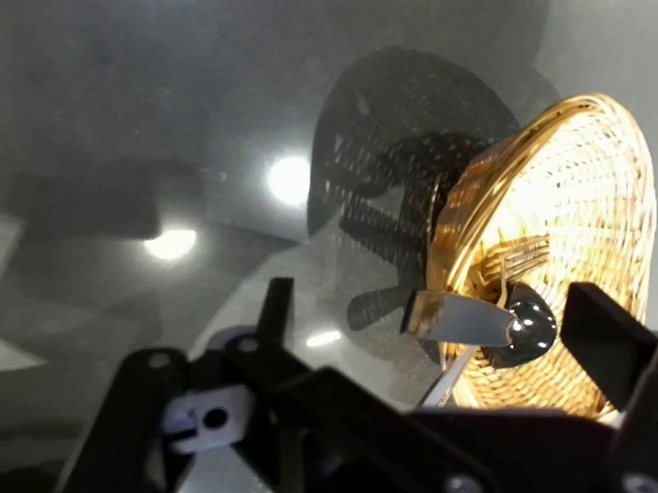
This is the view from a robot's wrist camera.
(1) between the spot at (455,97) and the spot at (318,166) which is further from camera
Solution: spot at (455,97)
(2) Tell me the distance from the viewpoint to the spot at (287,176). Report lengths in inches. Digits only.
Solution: 8.9
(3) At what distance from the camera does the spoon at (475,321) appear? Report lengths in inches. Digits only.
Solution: 9.1
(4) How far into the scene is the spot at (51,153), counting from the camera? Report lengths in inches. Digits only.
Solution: 6.7
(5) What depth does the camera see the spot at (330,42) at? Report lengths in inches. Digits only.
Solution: 8.6
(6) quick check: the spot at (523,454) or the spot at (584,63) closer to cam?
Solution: spot at (523,454)
